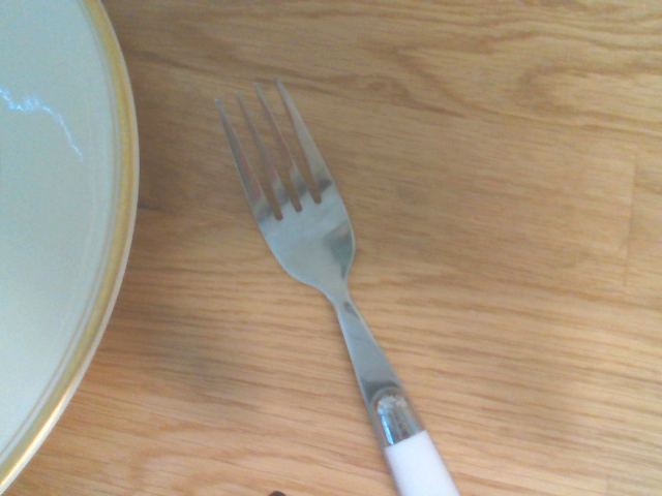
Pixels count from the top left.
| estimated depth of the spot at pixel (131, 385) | 7.1 in |
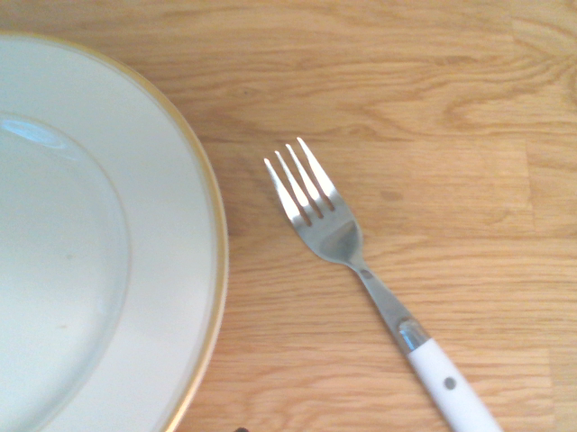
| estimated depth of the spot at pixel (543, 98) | 10.8 in |
